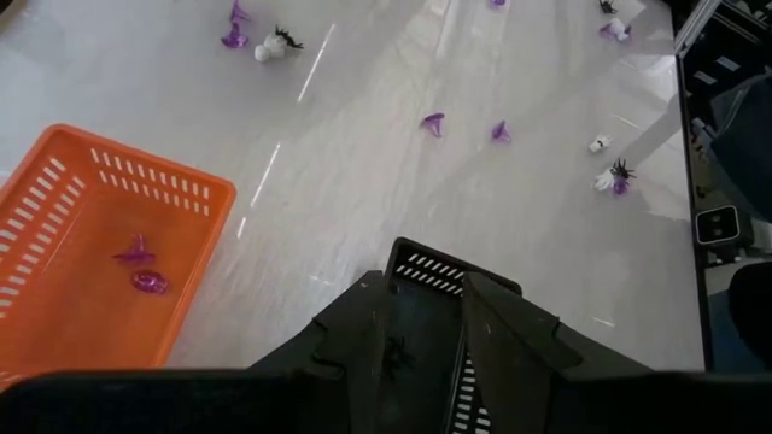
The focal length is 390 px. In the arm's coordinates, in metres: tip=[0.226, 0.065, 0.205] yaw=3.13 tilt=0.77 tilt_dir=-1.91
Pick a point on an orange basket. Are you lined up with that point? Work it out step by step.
Orange basket: at (92, 193)
Spot straight below the gripper: (318, 342)
Error right in the image ≈ -0.170 m
Error up in the image ≈ 0.095 m
Image right, in the arm's axes = (cos(yaw), sin(yaw)) = (cos(3.13), sin(3.13)) = (-1.000, 0.012)
Image up, in the arm's axes = (-sin(yaw), cos(yaw)) = (-0.012, -1.000)
Move = error right · image right + error up · image up = -0.170 · (-1.000, 0.012) + 0.095 · (-0.012, -1.000) = (0.169, -0.097) m
Target = tip + move = (0.226, 0.065) + (0.169, -0.097) = (0.395, -0.032) m
Distance to move = √(0.169² + (-0.097)²) = 0.195 m
Lined up (within 0.02 m)? 0.195 ≥ 0.02, so no
